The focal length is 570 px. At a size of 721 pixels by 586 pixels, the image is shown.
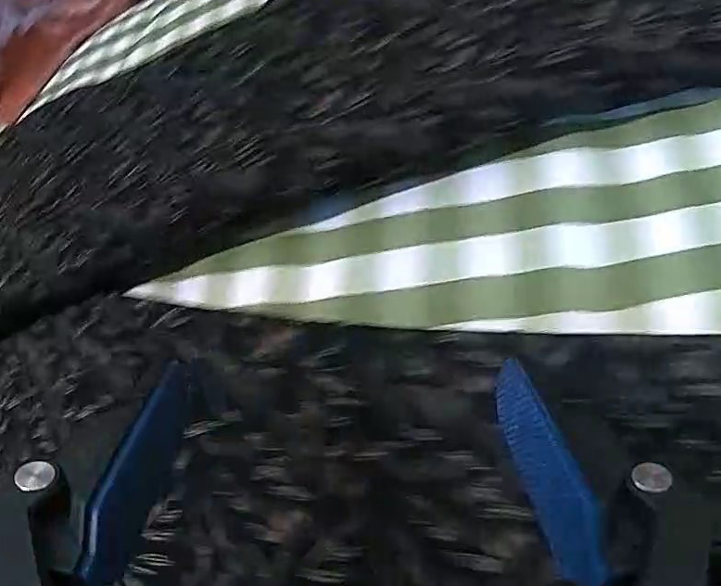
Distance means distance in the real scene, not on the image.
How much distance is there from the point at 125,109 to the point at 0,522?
281 millimetres

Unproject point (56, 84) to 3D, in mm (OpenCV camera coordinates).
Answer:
(-276, -183, 438)

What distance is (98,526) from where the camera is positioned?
75 millimetres

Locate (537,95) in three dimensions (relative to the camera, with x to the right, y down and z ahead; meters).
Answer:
(0.070, -0.076, 0.206)

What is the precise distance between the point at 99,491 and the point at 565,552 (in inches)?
2.93

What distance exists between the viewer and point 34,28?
41.5 cm

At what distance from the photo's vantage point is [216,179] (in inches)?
9.71

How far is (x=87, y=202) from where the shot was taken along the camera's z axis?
26.9cm

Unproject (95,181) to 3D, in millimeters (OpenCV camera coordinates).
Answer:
(-141, -57, 276)

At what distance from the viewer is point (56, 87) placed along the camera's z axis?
0.437 metres

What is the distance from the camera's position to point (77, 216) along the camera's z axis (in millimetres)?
267

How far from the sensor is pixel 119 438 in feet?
0.303

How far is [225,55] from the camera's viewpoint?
28.1 centimetres

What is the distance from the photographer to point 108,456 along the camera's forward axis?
87mm
